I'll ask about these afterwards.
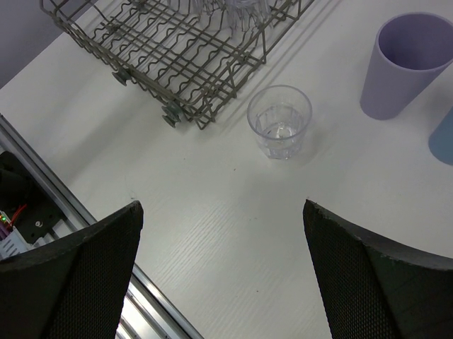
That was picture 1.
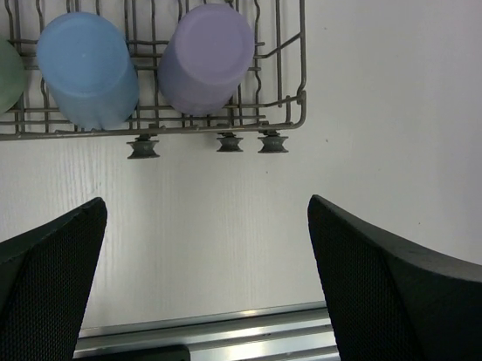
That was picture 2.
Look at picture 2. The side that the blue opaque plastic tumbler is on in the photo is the left.
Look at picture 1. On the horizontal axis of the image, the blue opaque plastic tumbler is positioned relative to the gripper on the right.
